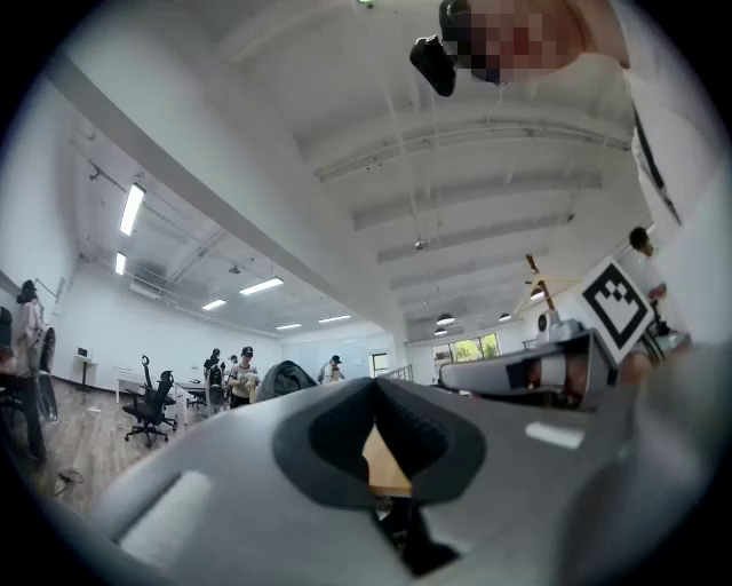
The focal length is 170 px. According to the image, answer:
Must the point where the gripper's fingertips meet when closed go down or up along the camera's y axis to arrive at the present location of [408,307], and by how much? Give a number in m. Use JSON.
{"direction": "down", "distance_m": 0.524}

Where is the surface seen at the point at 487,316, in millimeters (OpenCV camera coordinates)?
(5034, 1022, 6626)

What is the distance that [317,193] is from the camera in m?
1.954

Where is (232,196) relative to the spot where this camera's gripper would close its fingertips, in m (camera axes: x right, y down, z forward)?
(-0.919, -0.690, 0.760)

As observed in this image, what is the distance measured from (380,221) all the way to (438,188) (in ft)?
3.710

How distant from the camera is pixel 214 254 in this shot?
9.714 feet

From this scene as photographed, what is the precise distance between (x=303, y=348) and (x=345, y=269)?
5219 mm

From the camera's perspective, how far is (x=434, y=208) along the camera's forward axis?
2.741m

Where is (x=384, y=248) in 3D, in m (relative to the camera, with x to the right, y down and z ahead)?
(0.331, -1.069, 4.112)

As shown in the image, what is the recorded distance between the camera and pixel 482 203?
288.1 cm

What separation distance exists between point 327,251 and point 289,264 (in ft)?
1.977

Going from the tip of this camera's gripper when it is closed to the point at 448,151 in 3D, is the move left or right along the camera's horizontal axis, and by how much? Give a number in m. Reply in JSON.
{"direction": "right", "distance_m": 1.064}

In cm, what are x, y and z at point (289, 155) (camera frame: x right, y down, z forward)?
(-86.5, -146.9, 145.2)

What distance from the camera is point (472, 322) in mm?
6634

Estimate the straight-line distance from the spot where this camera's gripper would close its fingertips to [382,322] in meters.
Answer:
4.068

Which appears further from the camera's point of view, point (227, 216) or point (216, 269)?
point (216, 269)

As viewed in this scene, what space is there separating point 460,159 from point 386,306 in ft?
12.044

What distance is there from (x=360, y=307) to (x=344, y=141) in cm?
239.6

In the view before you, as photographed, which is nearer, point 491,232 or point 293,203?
point 293,203

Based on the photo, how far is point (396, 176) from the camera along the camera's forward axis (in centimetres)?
225.4

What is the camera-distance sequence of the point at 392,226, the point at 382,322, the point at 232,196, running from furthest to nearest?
the point at 382,322 → the point at 392,226 → the point at 232,196

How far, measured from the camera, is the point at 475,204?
9.551 feet

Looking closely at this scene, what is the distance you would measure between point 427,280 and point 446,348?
3192 millimetres

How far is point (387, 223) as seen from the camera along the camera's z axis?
117.22 inches

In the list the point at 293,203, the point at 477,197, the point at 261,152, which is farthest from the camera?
the point at 477,197

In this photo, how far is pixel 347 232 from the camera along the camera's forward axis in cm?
275.3

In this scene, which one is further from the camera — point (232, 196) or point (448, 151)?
point (448, 151)
